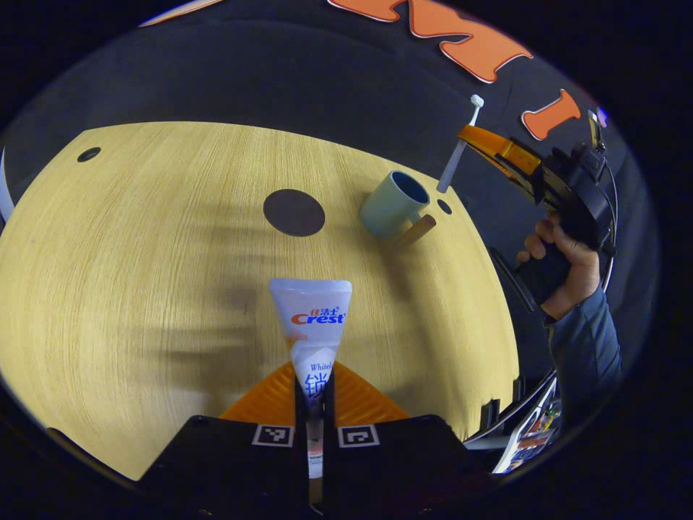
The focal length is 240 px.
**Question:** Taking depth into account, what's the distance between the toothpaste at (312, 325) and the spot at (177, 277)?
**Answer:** approx. 16.0 cm

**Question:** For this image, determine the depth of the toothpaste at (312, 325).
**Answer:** approx. 10.0 cm

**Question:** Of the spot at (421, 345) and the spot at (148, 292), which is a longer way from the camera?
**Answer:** the spot at (421, 345)

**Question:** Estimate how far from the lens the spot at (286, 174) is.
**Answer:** approx. 31.1 cm

